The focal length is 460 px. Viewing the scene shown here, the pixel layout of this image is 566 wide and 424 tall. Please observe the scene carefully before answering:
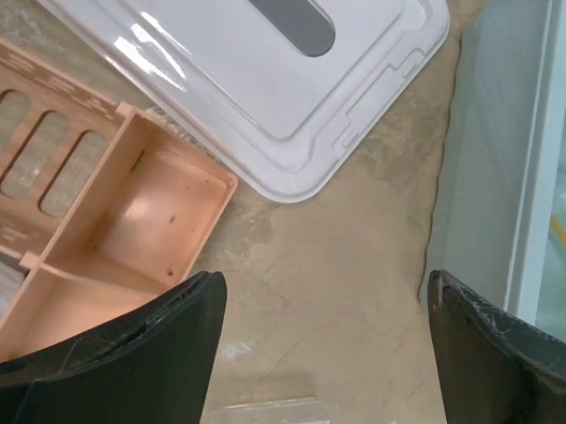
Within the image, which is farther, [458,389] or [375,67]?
[375,67]

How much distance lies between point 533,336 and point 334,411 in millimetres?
282

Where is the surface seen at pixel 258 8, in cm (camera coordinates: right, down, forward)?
(-1.6, -13.9, 31.4)

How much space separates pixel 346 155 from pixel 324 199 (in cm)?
3.6

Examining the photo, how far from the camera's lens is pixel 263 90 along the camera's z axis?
0.316 metres

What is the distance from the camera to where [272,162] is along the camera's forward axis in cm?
31.8

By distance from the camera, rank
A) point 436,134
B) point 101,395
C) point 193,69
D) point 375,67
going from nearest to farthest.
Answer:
point 101,395, point 193,69, point 375,67, point 436,134

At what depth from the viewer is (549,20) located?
222mm

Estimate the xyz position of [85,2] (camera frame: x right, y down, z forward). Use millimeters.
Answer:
(-118, -127, 294)

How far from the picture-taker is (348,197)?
34.2cm

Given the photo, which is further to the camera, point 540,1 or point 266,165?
point 266,165

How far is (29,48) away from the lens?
0.993ft

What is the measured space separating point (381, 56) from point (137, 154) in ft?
0.604

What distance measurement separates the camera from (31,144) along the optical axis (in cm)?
30.1

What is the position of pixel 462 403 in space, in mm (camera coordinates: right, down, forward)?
(41, 44, 102)

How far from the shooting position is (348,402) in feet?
1.119

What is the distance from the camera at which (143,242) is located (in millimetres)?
312

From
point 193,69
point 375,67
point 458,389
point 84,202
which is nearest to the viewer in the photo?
point 458,389

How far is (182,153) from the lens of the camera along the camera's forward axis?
0.963 feet

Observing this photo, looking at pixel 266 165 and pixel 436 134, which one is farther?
pixel 436 134

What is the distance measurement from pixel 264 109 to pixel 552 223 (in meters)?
0.263

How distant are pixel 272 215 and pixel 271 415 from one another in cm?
14.1

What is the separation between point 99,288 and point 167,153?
93 millimetres
